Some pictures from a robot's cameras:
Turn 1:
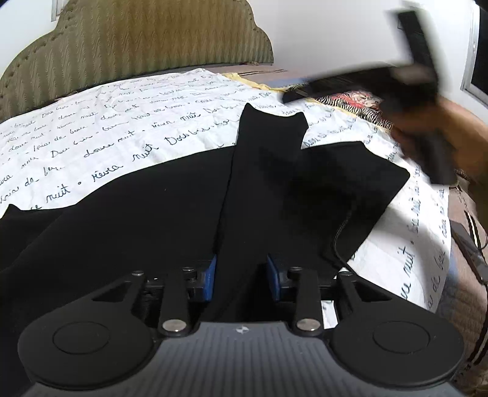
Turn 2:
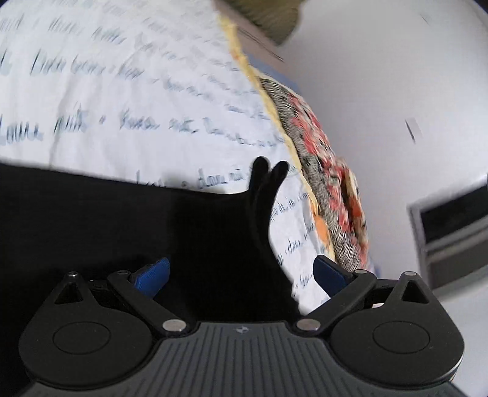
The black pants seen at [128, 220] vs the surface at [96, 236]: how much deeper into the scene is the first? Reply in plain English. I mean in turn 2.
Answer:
The distance from the camera to the black pants seen at [128, 220] exceeds that to the surface at [96, 236] by 2.3 cm.
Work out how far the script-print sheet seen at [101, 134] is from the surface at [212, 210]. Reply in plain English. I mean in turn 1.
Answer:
A string stretched from the script-print sheet seen at [101, 134] to the surface at [212, 210] would measure 25.8 cm.
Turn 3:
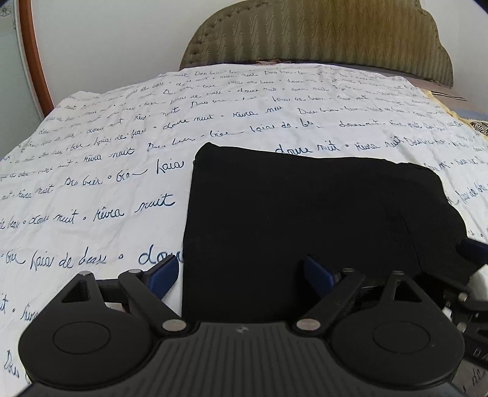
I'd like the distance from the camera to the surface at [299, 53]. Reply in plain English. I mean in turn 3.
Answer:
The camera is separated from the surface at [299, 53] by 93.3 cm.
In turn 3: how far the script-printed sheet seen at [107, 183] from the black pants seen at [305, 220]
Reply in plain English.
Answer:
Between the script-printed sheet seen at [107, 183] and the black pants seen at [305, 220], the distance is 24.7 cm.
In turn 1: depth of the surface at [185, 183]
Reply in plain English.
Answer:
From the lens, the surface at [185, 183] is about 20.8 cm away.
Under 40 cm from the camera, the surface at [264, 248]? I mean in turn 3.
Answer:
yes
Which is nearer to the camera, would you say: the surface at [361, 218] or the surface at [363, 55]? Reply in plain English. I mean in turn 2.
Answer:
Of the surface at [363, 55] and the surface at [361, 218], the one nearer the lens is the surface at [361, 218].
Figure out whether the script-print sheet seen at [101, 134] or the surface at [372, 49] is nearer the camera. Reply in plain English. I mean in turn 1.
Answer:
Between the surface at [372, 49] and the script-print sheet seen at [101, 134], the one more in the foreground is the script-print sheet seen at [101, 134].
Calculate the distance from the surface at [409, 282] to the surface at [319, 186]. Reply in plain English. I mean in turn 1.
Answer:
Measured point to point, the surface at [409, 282] and the surface at [319, 186] are 13.9 cm apart.
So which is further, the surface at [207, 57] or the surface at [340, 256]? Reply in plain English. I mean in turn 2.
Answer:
Of the pair the surface at [207, 57] and the surface at [340, 256], the one farther out is the surface at [340, 256].
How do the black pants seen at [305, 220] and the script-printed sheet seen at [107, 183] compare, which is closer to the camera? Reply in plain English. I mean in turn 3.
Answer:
For the black pants seen at [305, 220] versus the script-printed sheet seen at [107, 183], closer to the camera is the black pants.
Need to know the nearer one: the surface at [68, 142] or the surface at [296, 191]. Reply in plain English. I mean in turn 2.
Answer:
Looking at the surface at [68, 142] and the surface at [296, 191], the camera sits closer to the surface at [68, 142].
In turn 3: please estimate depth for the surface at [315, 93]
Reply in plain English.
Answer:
The range from the camera to the surface at [315, 93] is 45.6 cm.
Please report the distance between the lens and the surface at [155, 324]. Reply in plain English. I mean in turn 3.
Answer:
Looking through the camera, the surface at [155, 324] is about 6.0 cm away.
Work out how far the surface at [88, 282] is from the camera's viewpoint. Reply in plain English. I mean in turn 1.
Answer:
Relative to the camera, the surface at [88, 282] sits at a depth of 11.6 cm.
